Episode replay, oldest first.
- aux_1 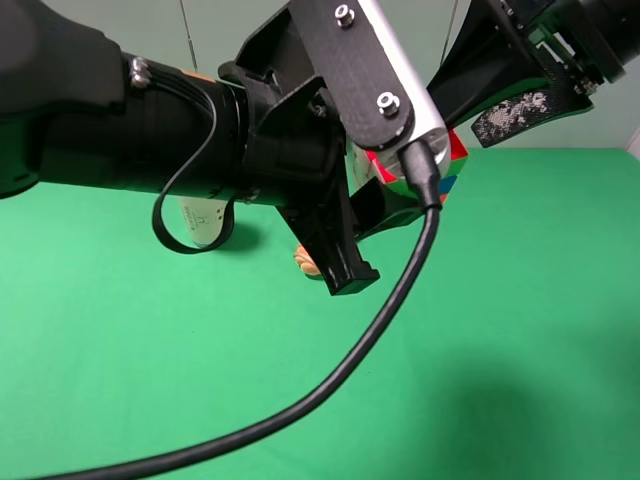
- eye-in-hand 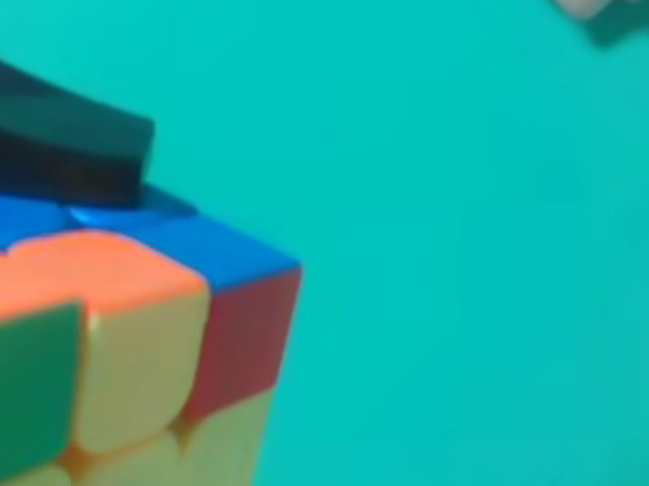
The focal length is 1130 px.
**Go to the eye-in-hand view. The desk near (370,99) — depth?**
Around 42.5 centimetres

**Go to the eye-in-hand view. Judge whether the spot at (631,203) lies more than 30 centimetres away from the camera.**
Yes

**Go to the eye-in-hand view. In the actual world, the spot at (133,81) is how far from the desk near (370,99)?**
Around 10.4 centimetres

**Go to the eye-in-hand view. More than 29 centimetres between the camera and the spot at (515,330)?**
Yes

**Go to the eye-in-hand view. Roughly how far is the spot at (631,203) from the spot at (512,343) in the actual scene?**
Around 6.2 centimetres

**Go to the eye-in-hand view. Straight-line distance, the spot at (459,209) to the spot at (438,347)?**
Around 4.9 centimetres

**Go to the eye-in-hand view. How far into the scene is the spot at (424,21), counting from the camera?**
Around 41.9 centimetres

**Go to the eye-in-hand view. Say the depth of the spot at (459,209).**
Around 41.1 centimetres

